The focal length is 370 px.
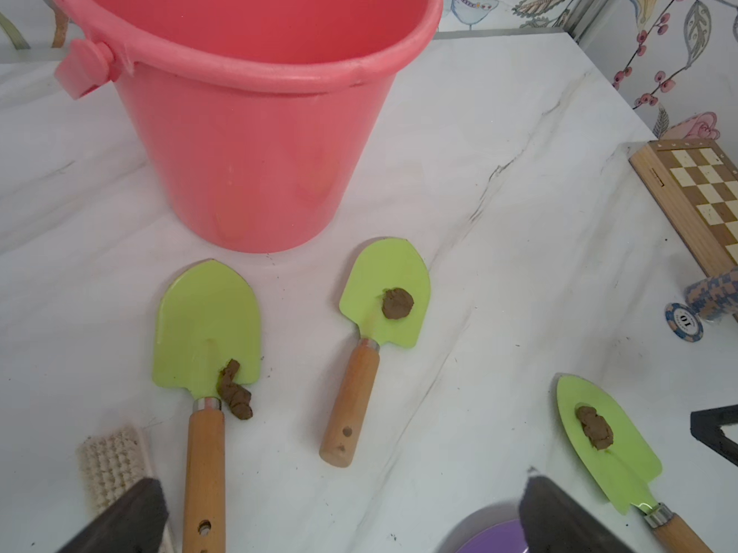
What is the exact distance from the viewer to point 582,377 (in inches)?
13.53

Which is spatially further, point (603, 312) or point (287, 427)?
point (603, 312)

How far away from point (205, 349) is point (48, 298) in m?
0.118

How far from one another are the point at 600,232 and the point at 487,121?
0.580 ft

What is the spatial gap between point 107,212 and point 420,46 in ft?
0.876

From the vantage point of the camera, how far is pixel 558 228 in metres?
0.421

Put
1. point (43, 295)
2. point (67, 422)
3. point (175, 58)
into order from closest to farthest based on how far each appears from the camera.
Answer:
point (175, 58), point (67, 422), point (43, 295)

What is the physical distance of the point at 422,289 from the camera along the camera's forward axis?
0.334 m

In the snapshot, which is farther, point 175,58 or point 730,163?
point 730,163

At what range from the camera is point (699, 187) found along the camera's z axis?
1.537ft

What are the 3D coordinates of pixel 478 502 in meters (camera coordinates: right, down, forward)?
(0.079, 0.154, 0.272)

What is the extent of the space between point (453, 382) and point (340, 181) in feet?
0.571

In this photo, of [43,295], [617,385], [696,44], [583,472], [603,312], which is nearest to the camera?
[43,295]

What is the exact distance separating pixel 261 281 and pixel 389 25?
0.193 meters

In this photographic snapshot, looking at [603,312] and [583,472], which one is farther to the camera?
[603,312]

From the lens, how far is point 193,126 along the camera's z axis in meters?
0.178

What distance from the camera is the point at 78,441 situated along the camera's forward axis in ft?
0.729

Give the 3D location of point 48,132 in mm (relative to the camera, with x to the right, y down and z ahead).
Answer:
(-281, -117, 313)

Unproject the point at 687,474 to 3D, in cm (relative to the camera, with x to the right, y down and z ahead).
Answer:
(26.6, 15.7, 32.7)

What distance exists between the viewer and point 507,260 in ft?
1.249

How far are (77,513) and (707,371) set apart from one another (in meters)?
0.534

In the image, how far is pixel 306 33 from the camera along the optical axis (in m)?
0.310

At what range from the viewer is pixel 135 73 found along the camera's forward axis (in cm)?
15.6
